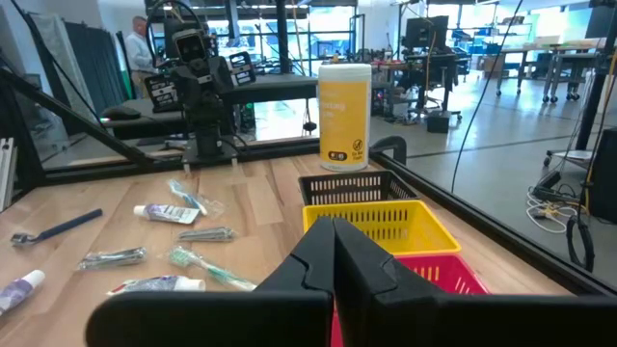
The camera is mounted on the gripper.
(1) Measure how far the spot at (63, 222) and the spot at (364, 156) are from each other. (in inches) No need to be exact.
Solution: 22 inches.
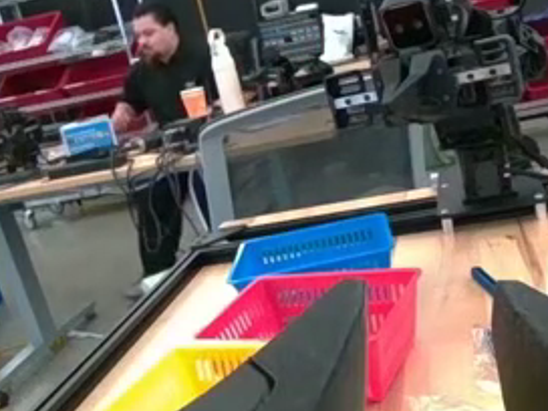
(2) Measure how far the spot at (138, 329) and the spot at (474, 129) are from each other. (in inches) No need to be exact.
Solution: 16 inches.
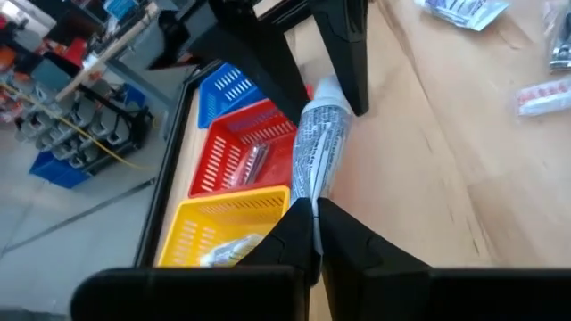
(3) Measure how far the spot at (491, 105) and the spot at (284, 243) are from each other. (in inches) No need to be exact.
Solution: 10 inches.
